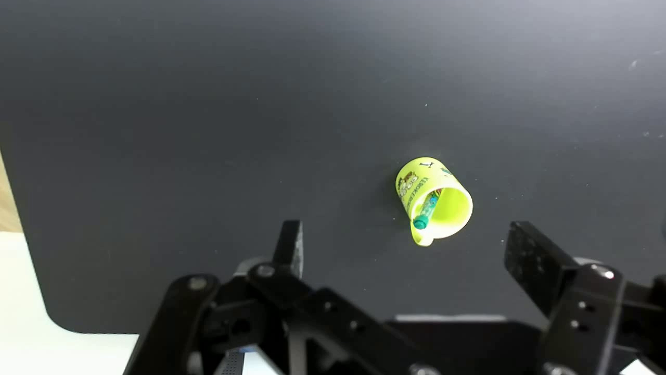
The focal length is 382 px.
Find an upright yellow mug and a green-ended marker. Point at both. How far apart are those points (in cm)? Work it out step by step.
Upright yellow mug: pixel (449, 207), depth ≈ 56.4 cm
Green-ended marker: pixel (427, 209), depth ≈ 52.6 cm
Offset across the image ≈ 4.1 cm
Depth offset = 56.4 - 52.6 = 3.8 cm
Straight-line distance = √(offset across the image² + depth offset²) = √(4.1² + 3.8²) = 5.6 cm
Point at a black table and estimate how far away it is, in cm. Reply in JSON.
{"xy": [250, 130], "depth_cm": 53.7}
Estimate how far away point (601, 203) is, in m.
0.669
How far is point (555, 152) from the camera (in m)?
0.608
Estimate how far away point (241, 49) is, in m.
0.486
